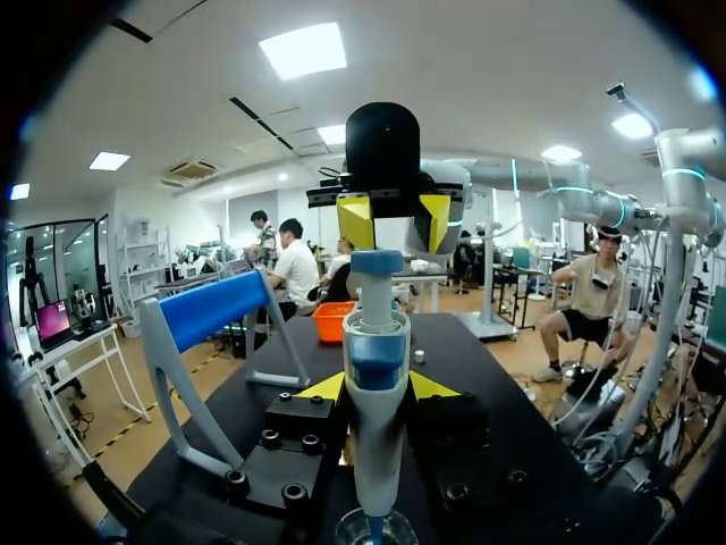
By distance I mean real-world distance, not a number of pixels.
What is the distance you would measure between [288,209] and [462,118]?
4.407m

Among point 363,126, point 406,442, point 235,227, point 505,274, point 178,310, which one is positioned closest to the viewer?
point 363,126

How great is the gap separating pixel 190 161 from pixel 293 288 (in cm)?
298.9

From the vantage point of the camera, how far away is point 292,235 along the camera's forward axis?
2.150m

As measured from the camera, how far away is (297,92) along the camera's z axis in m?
1.729

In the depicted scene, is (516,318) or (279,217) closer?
(516,318)

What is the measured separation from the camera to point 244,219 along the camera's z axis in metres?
5.509

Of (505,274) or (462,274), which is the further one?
(462,274)

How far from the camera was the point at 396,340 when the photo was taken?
8.7 cm

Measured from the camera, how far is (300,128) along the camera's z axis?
8.468 feet

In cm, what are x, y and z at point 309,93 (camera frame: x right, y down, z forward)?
(-66.1, -191.2, 178.8)

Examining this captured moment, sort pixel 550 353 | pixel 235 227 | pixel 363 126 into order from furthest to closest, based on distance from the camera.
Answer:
pixel 235 227 → pixel 550 353 → pixel 363 126

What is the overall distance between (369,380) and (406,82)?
8.527 ft

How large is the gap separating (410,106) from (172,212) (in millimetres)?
5038

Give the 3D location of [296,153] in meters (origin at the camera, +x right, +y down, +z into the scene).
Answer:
(-1.325, -2.208, 3.496)

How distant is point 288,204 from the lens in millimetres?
5392

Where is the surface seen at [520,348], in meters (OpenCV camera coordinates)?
(1.466, 0.643, 2.063)

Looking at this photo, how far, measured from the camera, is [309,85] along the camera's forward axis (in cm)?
164.6

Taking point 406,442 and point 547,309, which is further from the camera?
point 547,309

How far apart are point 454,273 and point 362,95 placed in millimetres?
3559

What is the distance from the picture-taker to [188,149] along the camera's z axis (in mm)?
2192

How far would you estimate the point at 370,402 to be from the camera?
93 mm

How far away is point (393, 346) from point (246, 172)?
4.789 metres
